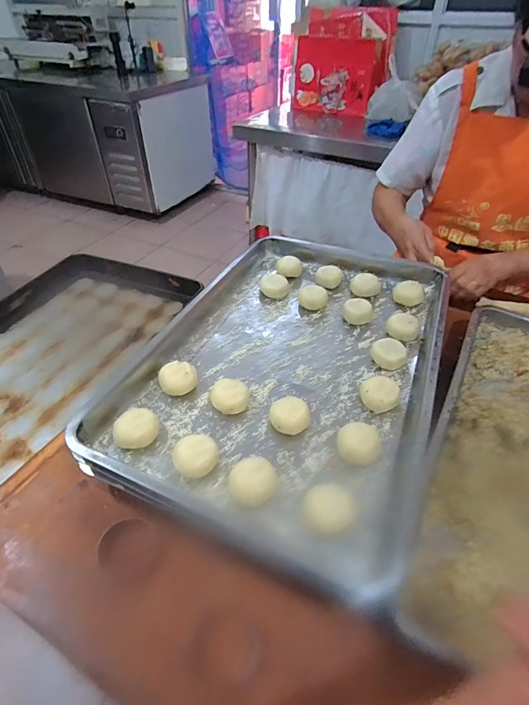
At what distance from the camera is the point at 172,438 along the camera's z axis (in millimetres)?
487

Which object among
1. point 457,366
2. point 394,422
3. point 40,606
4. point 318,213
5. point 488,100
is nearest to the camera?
point 40,606

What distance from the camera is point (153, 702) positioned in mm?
365

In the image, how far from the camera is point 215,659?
0.386m

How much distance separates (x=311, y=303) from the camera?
695 mm

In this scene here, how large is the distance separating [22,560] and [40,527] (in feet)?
0.121

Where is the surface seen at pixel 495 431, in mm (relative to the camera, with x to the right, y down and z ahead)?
(320, 110, 526)

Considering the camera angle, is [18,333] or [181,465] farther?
[18,333]

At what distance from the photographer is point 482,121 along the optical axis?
2.500 feet

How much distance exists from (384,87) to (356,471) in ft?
7.229

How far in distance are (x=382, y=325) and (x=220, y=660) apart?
1.699ft

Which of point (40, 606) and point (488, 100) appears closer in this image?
point (40, 606)

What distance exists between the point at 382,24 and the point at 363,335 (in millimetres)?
2287

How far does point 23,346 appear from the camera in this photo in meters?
0.844

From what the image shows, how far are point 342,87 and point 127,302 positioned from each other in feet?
6.309

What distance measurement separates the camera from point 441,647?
0.352m

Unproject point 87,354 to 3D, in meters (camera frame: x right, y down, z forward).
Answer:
(-0.381, 0.003, 0.818)

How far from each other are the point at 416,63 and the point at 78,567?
2.814 m

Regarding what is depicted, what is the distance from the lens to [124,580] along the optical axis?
422mm

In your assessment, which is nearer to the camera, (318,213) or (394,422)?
(394,422)

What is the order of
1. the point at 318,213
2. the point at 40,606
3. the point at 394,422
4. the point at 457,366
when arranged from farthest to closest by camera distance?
the point at 318,213 → the point at 457,366 → the point at 394,422 → the point at 40,606

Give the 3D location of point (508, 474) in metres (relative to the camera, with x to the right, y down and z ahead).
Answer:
(0.311, 0.155, 0.484)

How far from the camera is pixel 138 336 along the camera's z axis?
829mm
